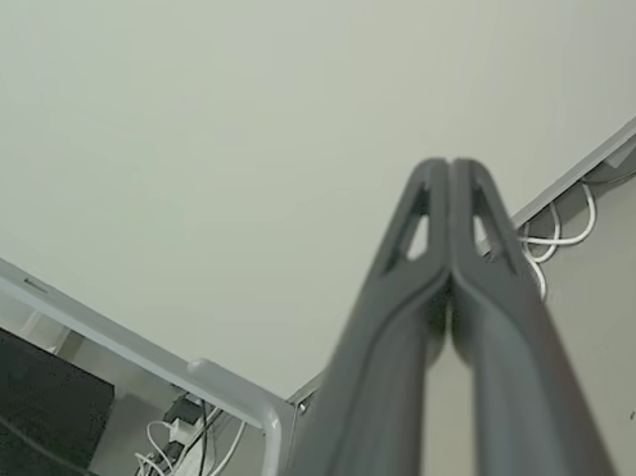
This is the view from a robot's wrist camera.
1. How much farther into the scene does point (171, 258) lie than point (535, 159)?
167 mm, approximately.
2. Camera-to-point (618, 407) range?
Estimated at 647 mm.
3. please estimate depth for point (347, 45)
722 mm from the camera.
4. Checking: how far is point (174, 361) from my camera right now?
The camera is 1085 mm from point (174, 361).
